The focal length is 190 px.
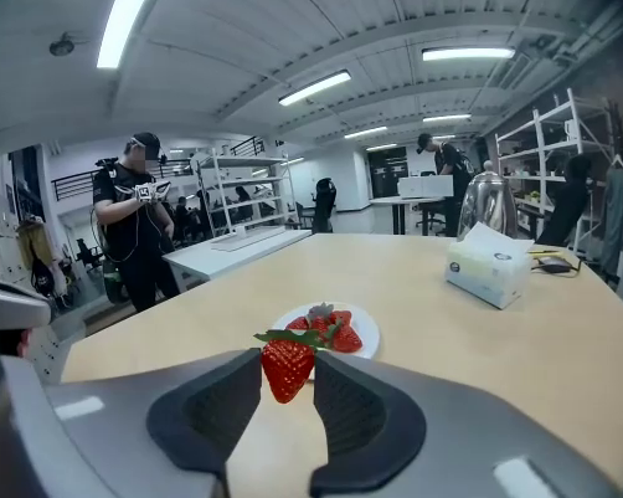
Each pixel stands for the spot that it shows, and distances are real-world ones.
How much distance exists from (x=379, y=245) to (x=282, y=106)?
4.061 metres

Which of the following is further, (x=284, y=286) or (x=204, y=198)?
(x=204, y=198)

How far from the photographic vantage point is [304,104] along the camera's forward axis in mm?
3448

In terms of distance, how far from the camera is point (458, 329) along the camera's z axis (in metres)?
0.215

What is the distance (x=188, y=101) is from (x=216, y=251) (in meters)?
3.119

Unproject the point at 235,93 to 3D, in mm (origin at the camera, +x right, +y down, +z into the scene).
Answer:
(-1179, -2595, 2450)

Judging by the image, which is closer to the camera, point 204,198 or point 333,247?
point 333,247

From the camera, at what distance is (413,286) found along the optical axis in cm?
34.3

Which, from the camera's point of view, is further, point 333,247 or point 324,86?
point 324,86

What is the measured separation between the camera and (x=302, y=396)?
16.4cm

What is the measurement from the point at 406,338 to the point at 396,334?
0.015 meters

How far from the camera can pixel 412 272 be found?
0.395m

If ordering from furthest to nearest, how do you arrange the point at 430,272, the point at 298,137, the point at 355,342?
the point at 298,137, the point at 430,272, the point at 355,342

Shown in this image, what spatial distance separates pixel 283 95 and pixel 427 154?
13.498 feet

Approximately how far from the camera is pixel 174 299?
409 mm

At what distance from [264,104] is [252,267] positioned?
3.899m

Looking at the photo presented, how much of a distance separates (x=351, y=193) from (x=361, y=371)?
5.670 m

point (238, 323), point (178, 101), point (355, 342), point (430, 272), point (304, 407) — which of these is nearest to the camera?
point (304, 407)

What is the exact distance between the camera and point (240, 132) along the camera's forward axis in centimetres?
359.1

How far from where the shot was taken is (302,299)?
35.6cm

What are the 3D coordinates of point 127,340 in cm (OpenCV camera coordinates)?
(-36.9, 18.5, 24.8)

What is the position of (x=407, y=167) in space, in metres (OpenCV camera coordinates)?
(2.767, -2.331, 4.935)

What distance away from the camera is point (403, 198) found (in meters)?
2.194
